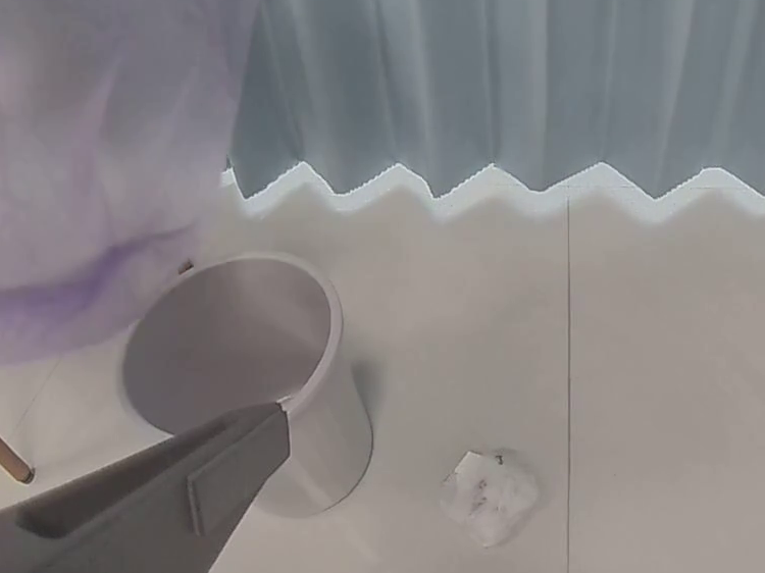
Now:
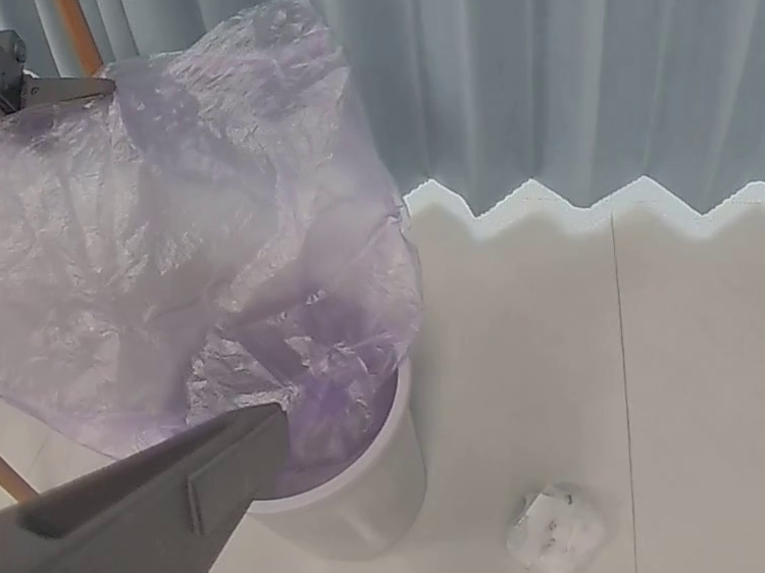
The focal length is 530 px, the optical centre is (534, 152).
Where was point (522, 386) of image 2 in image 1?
[469, 358]
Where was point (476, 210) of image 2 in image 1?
[437, 192]
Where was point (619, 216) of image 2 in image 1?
[575, 200]
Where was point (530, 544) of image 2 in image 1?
[461, 502]
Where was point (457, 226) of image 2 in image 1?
[420, 208]
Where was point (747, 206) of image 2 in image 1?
[702, 191]
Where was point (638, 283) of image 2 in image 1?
[588, 264]
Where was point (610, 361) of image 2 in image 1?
[555, 336]
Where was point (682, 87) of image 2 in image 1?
[633, 74]
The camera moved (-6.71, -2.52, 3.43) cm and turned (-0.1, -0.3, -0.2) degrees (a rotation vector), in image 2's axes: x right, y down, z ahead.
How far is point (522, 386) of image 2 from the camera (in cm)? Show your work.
Match in image 1: (469, 358)
Lens distortion: too large to triangulate
Depth ≈ 62.1 cm
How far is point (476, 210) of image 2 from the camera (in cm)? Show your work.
Match in image 1: (437, 192)
Lens distortion: small
Without the rotation = (437, 192) rotated by (0.1, 0.3, 0.2) degrees = (440, 191)
Shift in x = 440 - 476 = -36 px
Pixels from centre = 440 - 534 = -94 px
Depth = (focal length * move right - pixels from centre * move ahead) / shift = (530 * (-6.71) - (-94) * 3.43) / (-36) = (-3556.3 - (-322.42)) / (-36) = -3233.88 / (-36) = 89.8 cm
